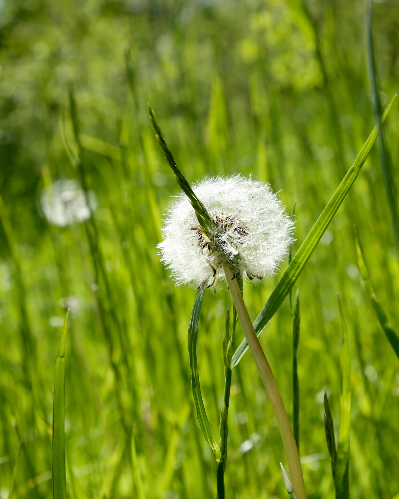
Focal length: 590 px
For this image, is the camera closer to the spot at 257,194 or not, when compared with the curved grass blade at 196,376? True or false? false
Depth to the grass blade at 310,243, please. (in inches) 7.3 in
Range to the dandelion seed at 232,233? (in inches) 8.0 in
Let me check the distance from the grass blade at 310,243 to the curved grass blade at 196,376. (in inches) 2.2 in
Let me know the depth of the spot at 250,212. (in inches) 8.3 in
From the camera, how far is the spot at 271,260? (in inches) 8.0 in
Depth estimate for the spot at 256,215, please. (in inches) 8.2 in
